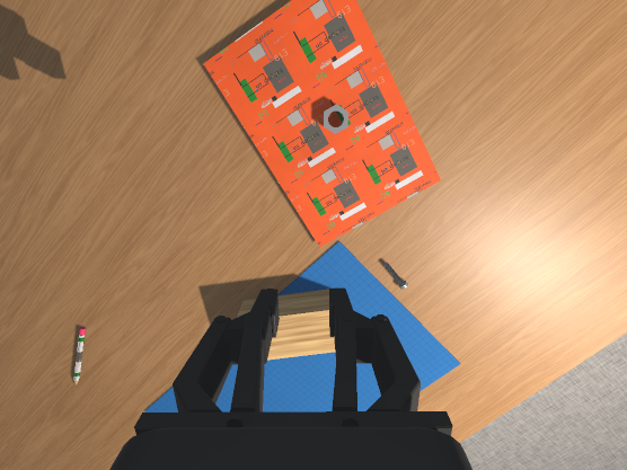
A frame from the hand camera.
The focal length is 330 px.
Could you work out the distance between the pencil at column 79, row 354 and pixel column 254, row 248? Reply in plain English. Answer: I get 11.9 inches.
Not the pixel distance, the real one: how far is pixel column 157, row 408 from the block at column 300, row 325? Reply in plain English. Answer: Estimated: 11.7 inches.
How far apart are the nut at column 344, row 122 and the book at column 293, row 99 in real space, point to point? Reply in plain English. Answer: Approximately 2.4 inches.
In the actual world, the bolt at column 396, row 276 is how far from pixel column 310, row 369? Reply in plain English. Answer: The distance is about 7.4 inches.
